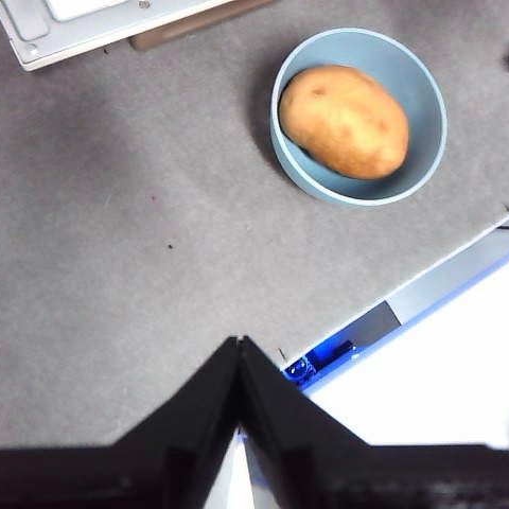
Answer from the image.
Query: Does the blue bowl at x=365, y=50 appear somewhere other than right of the photo's centre?
Result: No.
Query: Is the potato closer to the left or right edge of the photo?
Result: Right.
Query: If you ran np.fliplr on the photo, which side would the potato appear on, left or right?
Result: Left.
